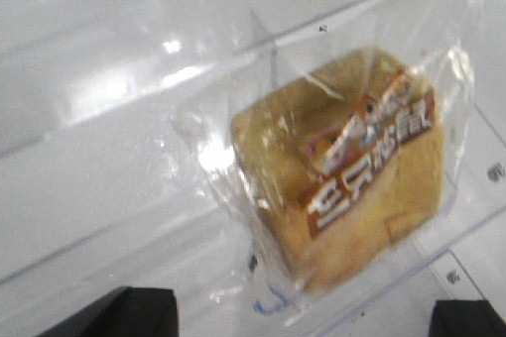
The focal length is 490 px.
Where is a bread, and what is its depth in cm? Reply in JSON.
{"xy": [341, 149], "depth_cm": 15.5}
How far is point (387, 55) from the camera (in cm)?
16.0
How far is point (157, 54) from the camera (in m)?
0.348
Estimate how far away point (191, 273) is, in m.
0.302
